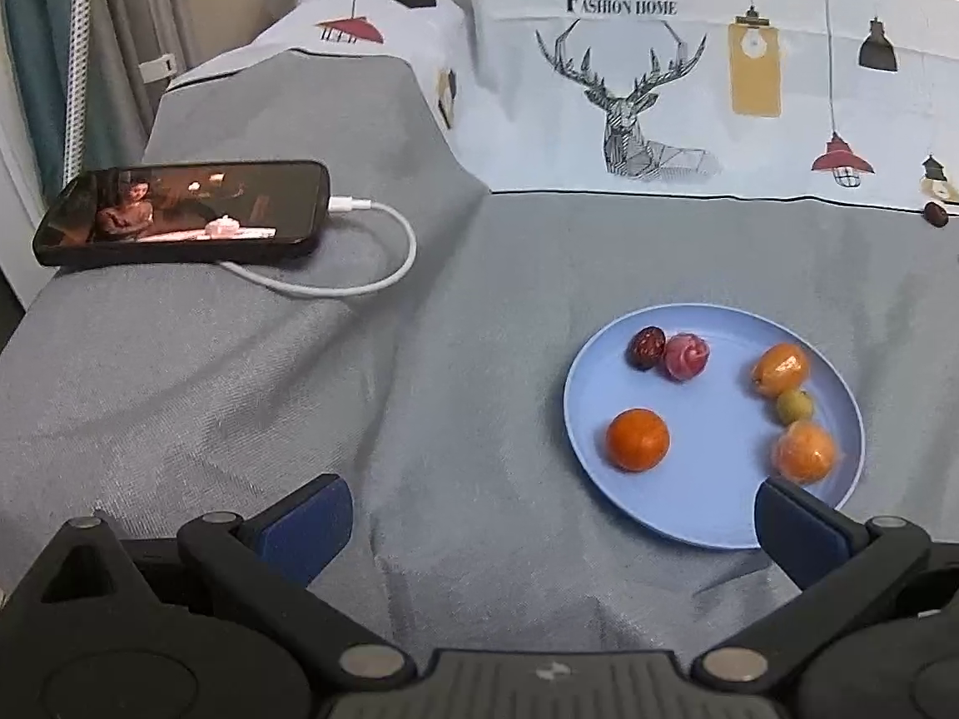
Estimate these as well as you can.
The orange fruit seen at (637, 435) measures 1.5 in across.
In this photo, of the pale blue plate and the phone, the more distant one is the pale blue plate.
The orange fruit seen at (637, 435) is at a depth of 14.4 in.
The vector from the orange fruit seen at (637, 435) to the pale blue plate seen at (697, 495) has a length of 2.2 in.
